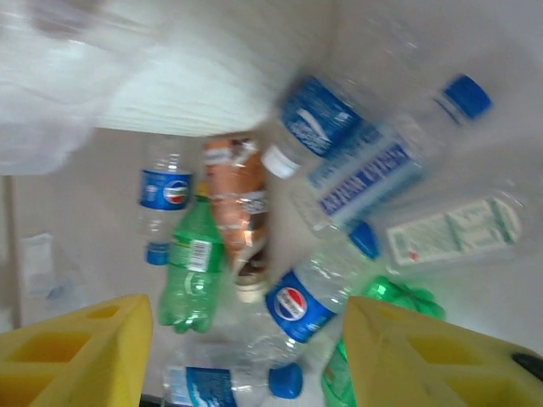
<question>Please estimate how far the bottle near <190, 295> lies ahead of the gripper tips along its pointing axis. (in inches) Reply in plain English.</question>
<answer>Along the tool axis, the bottle near <190, 295> sits beyond the tool tip by 8.4 inches.</answer>
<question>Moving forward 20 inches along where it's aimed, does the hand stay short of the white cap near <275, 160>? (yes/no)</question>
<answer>no</answer>
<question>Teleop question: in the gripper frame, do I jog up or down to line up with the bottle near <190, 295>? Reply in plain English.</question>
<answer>To aim directly at the bottle near <190, 295>, the end effector must shift, in its own frame, down.</answer>
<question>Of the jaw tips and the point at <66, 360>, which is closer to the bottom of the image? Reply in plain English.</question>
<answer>The point at <66, 360> is closer to the bottom edge than the jaw tips.</answer>
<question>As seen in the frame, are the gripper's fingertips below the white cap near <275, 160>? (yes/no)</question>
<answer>Yes.</answer>
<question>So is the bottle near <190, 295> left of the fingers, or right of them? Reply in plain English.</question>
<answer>In this image, the bottle near <190, 295> sits on the gripper's left.</answer>
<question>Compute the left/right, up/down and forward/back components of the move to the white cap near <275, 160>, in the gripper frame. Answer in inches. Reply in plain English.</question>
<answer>Using the gripper's own axes, the move from the fingertips to the white cap near <275, 160> is 1.0 inches to the right, 2.3 inches down and 9.4 inches forward.</answer>
